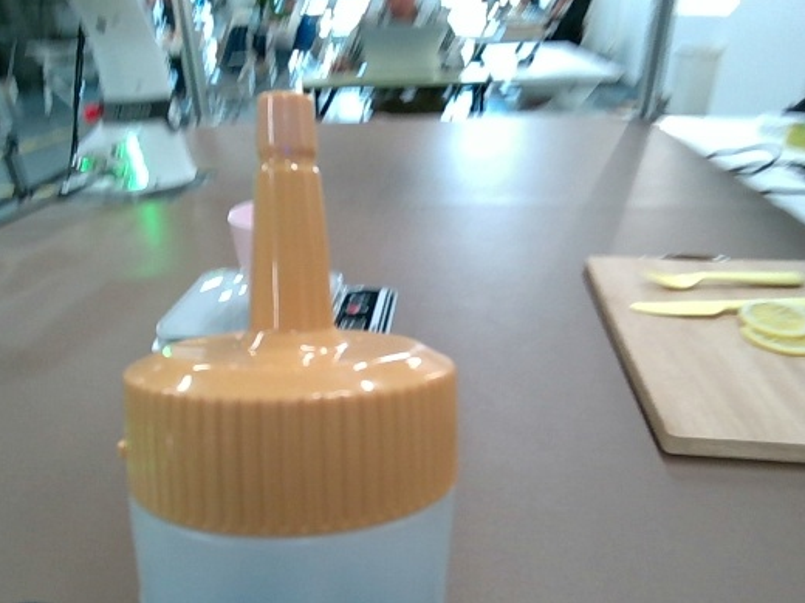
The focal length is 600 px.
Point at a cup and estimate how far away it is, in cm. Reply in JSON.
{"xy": [240, 215], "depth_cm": 49.5}
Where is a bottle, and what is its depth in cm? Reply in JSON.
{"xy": [288, 444], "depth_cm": 6.7}
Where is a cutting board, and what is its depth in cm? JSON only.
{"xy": [719, 396], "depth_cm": 43.2}
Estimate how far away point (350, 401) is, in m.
0.07
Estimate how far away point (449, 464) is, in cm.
8.1
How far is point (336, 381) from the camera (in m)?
0.07
